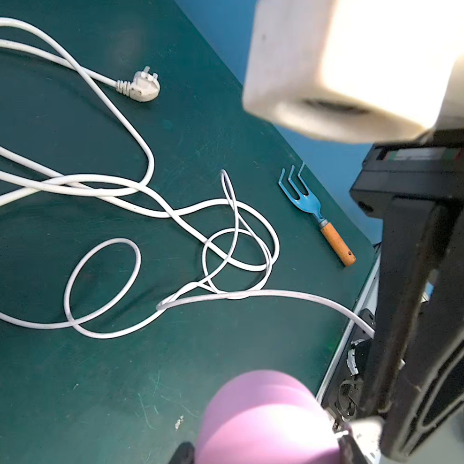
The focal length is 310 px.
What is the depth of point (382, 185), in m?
0.12
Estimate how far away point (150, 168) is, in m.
0.39
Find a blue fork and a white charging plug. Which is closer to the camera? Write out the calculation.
Blue fork: at (304, 201), depth: about 56.0 cm
White charging plug: at (141, 90), depth: about 41.6 cm
Comparison: 41.6 < 56.0
Answer: white charging plug
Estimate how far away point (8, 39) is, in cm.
35.2
